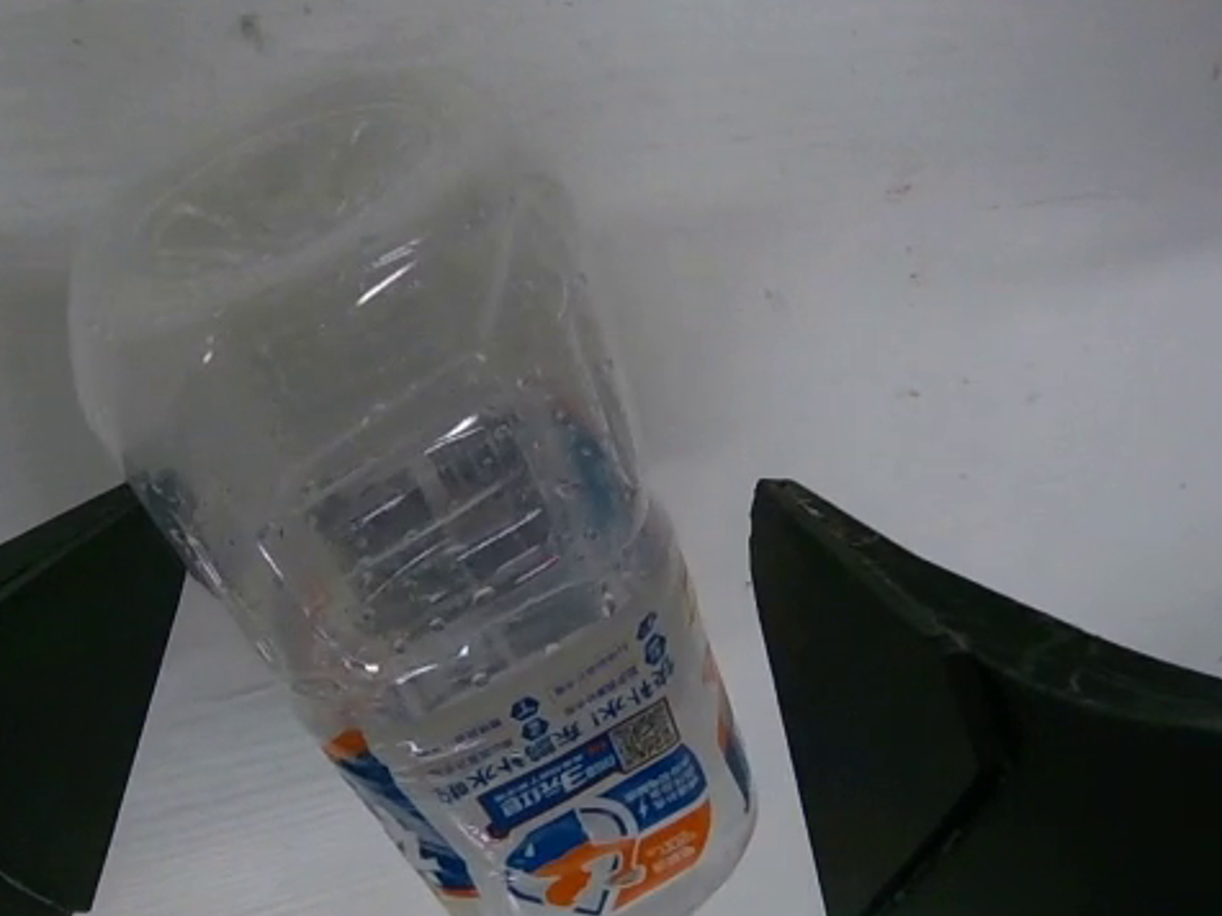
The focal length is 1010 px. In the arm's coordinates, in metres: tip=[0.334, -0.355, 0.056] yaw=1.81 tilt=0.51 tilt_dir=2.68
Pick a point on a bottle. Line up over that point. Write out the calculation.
Bottle: at (446, 636)
Spot straight below the gripper: (463, 499)
Gap right in the image ≈ -0.007 m
Gap up in the image ≈ -0.013 m
Image right, in the arm's axes = (cos(yaw), sin(yaw)) = (cos(1.81), sin(1.81)) = (-0.237, 0.972)
Image up, in the arm's axes = (-sin(yaw), cos(yaw)) = (-0.972, -0.237)
Move = gap right × image right + gap up × image up = -0.007 × (-0.237, 0.972) + (-0.013) × (-0.972, -0.237) = (0.014, -0.004) m
New position = tip + move = (0.334, -0.355) + (0.014, -0.004) = (0.348, -0.359) m
Length of the move = √(0.014² + (-0.004)²) = 0.015 m
Already lined up (within 0.02 m)? 0.015 < 0.02, so yes
